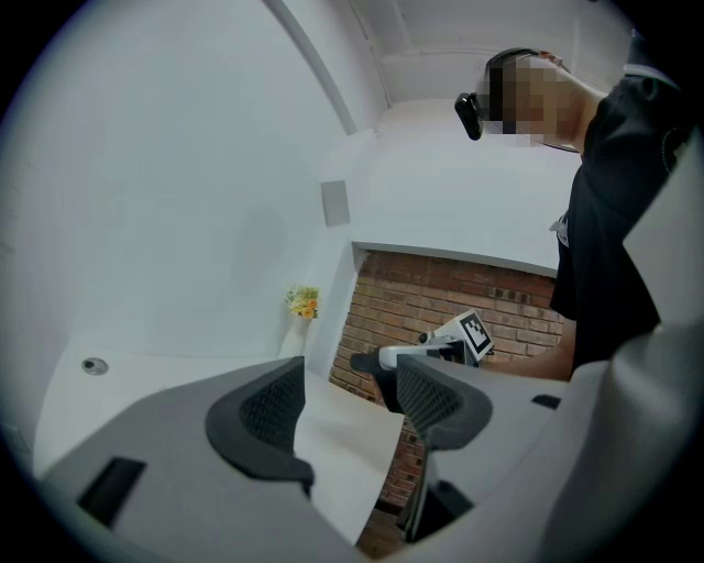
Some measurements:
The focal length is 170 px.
Operator: Does point (x=470, y=147) sit beyond the 41 centimetres mark from the camera? Answer yes or no.
Robot: yes
Operator: i need the depth for point (x=460, y=166)
Robot: 70.7 centimetres
Operator: Say the depth of point (x=494, y=234).
Robot: 56.6 centimetres
Operator: Is point (x=275, y=185) or is point (x=331, y=299) the farther one from the camera?
Robot: point (x=331, y=299)
Operator: How long would a straight line from point (x=275, y=185) to point (x=331, y=299) be?
Robot: 53.6 centimetres
Operator: I need to know if point (x=452, y=175) is closer than 160 centimetres to the camera. Answer yes or no.
Robot: yes
Operator: What depth would a depth sensor at the camera report for point (x=362, y=131)?
Robot: 80.2 centimetres
